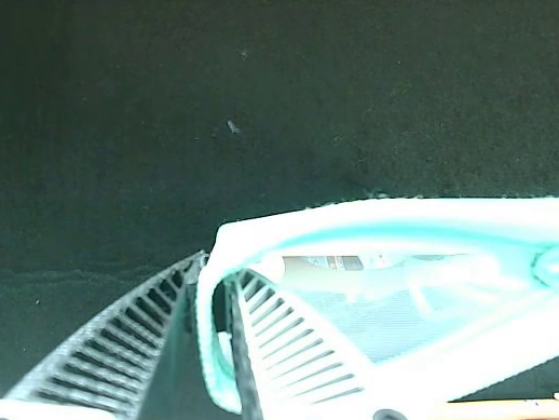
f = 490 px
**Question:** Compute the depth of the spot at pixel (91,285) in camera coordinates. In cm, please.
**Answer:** Approximately 26.9 cm

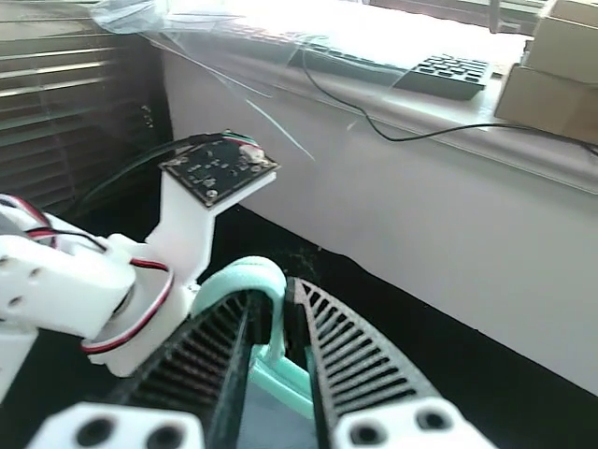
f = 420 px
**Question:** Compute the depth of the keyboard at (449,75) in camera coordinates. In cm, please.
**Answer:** Approximately 42.9 cm

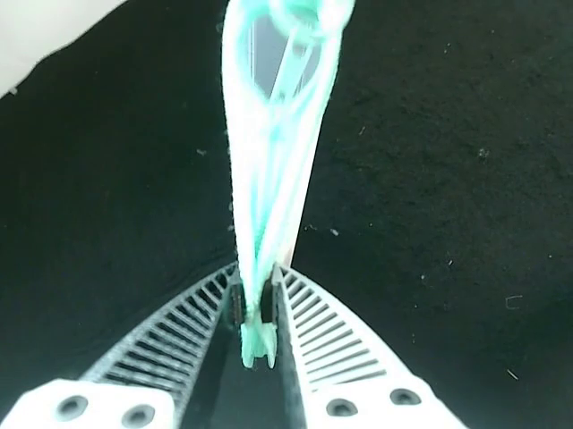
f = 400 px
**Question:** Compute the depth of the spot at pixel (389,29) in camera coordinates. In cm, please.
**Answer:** Approximately 34.0 cm

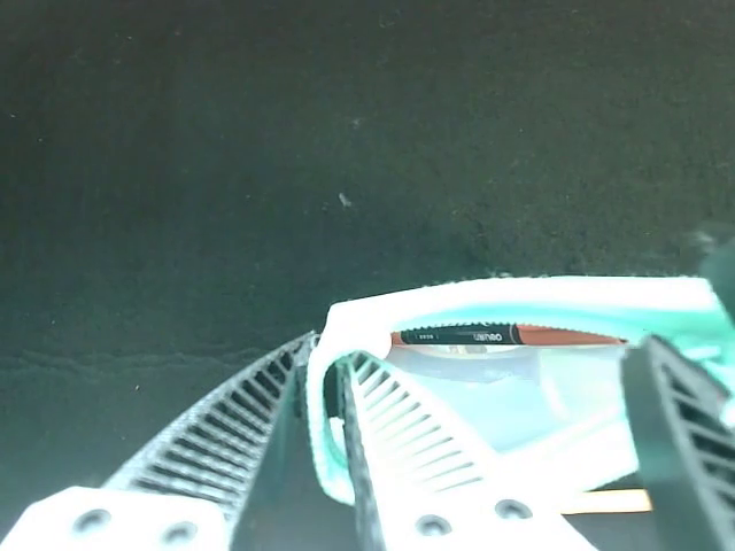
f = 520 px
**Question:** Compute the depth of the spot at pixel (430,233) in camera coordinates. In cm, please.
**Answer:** Approximately 27.1 cm

